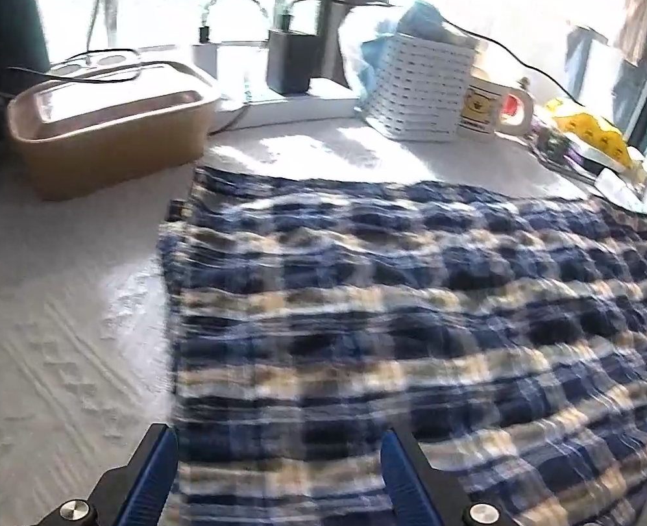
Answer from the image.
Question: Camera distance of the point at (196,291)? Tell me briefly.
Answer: About 183 mm from the camera.

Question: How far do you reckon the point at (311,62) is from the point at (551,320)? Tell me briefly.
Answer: Somewhere around 321 mm.

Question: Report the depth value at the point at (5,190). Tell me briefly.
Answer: It's roughly 245 mm from the lens.

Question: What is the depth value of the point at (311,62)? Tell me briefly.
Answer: Roughly 373 mm from the viewpoint.

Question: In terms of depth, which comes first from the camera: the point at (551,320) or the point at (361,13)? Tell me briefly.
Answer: The point at (551,320) is closer to the camera.

